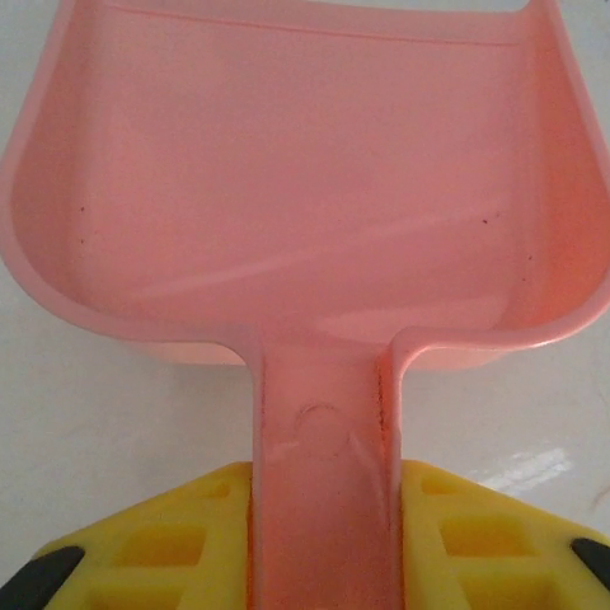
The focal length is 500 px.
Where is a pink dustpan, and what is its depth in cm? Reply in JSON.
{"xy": [305, 191], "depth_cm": 14.2}
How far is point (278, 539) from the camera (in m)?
0.08
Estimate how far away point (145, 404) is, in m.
0.15
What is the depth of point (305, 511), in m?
0.08
